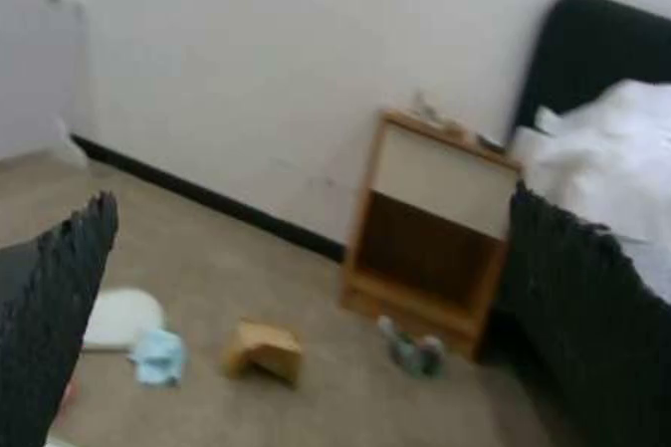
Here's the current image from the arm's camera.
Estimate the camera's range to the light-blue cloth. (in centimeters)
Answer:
90.3cm
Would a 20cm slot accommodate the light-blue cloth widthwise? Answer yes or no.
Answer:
yes
